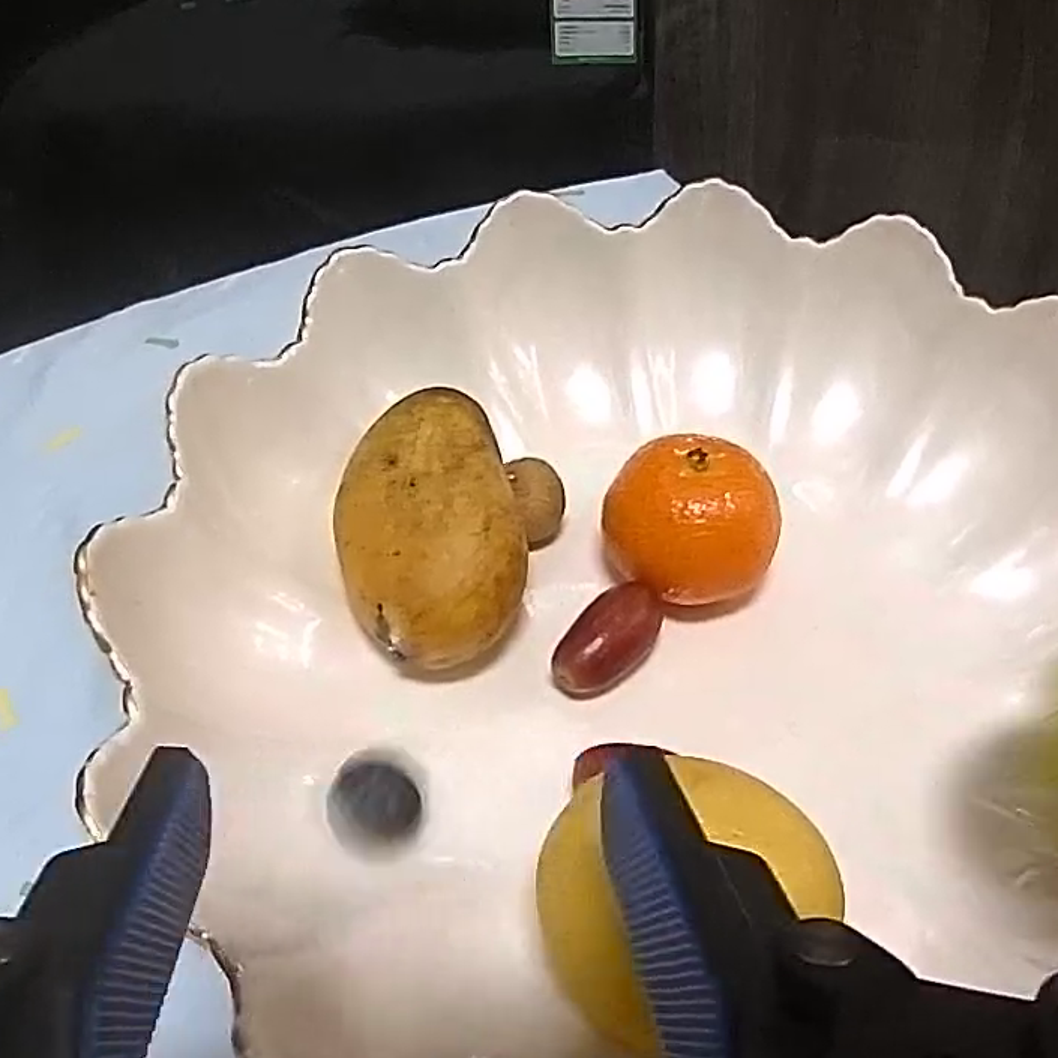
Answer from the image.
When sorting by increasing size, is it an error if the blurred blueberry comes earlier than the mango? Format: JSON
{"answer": "no"}
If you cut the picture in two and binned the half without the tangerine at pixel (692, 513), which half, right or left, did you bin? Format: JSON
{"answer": "left"}
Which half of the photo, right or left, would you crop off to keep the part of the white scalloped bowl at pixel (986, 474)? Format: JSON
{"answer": "left"}
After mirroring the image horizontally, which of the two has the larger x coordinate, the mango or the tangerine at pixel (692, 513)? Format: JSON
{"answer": "the mango"}
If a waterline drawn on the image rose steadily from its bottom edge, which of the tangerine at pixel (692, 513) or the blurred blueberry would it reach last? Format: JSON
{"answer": "the tangerine"}
